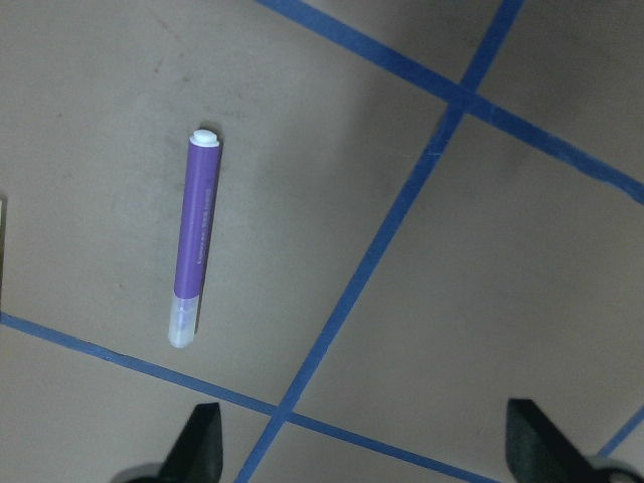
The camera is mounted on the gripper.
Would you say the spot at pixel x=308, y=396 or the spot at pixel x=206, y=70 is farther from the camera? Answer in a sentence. Between the spot at pixel x=206, y=70 and the spot at pixel x=308, y=396, the one that lies farther from the camera is the spot at pixel x=308, y=396.
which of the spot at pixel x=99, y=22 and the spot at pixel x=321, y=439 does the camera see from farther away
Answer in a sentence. For the spot at pixel x=99, y=22 versus the spot at pixel x=321, y=439, the deeper object is the spot at pixel x=321, y=439.
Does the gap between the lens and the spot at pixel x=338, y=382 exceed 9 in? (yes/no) yes
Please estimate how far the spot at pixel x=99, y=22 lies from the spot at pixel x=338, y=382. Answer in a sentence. The 3D distance between the spot at pixel x=99, y=22 and the spot at pixel x=338, y=382 comes to 9.9 in.
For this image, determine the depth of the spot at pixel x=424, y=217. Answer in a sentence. The estimated depth of the spot at pixel x=424, y=217 from the camera is 10.7 in.
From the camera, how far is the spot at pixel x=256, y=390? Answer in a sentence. The spot at pixel x=256, y=390 lies at roughly 12.6 in from the camera.
